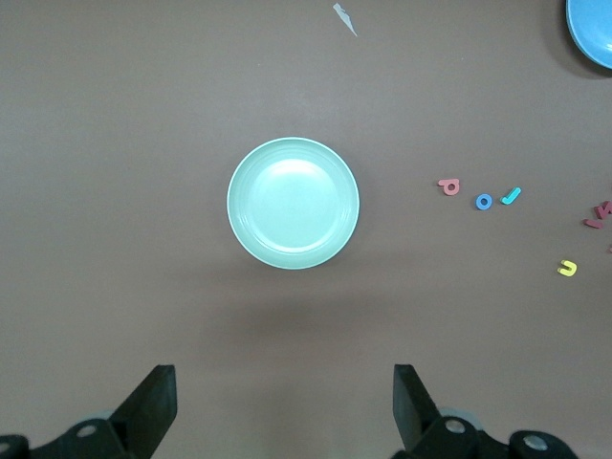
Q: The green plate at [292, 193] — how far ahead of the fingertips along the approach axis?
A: 0.417 m
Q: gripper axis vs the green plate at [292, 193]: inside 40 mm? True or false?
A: false
